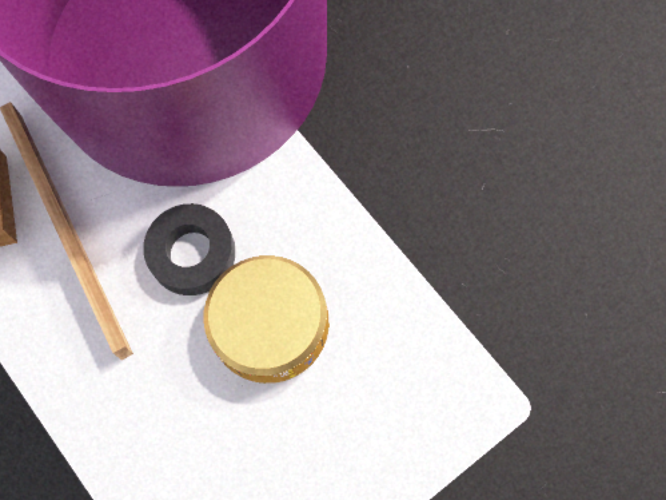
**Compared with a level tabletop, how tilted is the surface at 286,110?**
86 deg

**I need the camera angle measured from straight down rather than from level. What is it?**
18 deg

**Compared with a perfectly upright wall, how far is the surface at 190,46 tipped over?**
90 deg

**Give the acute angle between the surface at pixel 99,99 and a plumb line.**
1 deg

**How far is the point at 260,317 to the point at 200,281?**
6 cm

